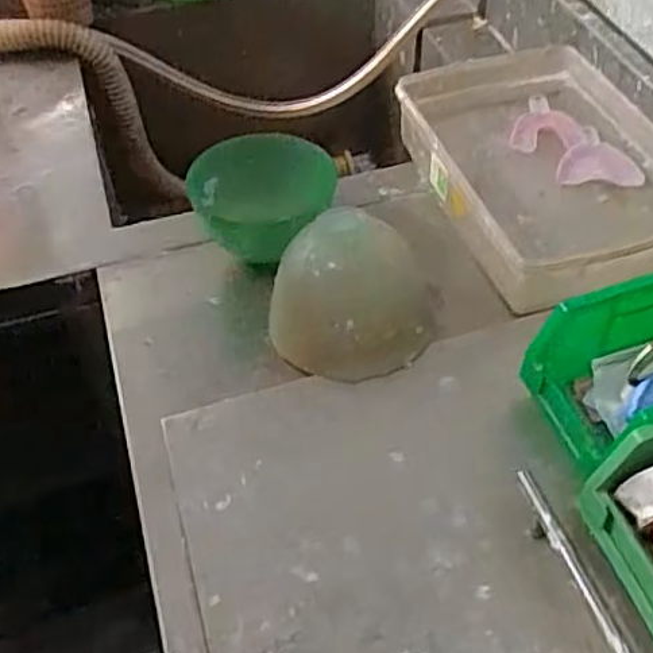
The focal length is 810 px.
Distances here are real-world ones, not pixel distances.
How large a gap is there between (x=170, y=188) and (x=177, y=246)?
0.46 meters

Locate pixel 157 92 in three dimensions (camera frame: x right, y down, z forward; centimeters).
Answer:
(-21.4, -29.6, 102.0)

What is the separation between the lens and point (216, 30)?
1.08 m

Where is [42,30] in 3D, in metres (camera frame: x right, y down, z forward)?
(-0.321, -0.335, 0.914)

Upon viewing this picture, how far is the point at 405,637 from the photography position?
1.523ft

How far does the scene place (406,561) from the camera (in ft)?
1.62

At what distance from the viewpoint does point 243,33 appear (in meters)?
1.08

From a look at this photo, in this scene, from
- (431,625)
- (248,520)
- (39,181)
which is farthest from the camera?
(39,181)

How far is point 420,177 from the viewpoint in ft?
2.49

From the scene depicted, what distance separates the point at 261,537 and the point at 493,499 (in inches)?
5.81

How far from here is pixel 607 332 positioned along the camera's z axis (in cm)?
53.3

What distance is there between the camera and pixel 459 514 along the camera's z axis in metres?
0.51

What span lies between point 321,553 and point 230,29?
0.80 m

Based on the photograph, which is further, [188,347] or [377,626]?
[188,347]

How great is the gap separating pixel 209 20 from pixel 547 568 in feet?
2.76

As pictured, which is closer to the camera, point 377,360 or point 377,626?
point 377,626

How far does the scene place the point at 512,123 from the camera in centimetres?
73.9

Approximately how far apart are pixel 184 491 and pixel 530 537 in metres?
0.22

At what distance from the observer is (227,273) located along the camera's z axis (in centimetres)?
68.2

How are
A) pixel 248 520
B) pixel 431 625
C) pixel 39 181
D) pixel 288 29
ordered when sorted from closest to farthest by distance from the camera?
1. pixel 431 625
2. pixel 248 520
3. pixel 39 181
4. pixel 288 29

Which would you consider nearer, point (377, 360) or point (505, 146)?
point (377, 360)

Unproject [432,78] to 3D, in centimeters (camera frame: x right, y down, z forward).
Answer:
(10.0, -23.4, 75.6)

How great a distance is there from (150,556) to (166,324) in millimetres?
208
